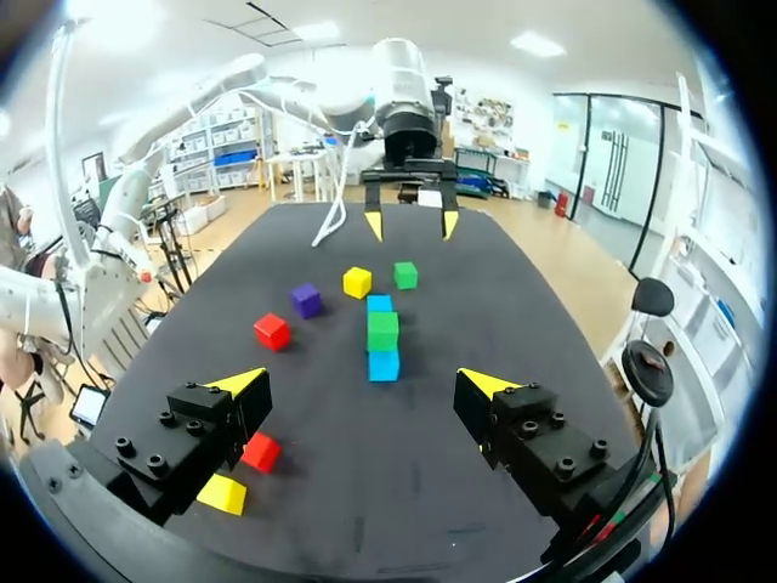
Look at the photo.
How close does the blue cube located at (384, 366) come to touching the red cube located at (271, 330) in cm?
10.2
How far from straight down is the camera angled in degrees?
54
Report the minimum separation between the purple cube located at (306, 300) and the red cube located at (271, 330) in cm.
3.9
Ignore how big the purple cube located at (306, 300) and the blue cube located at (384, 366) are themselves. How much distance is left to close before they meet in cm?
11.7
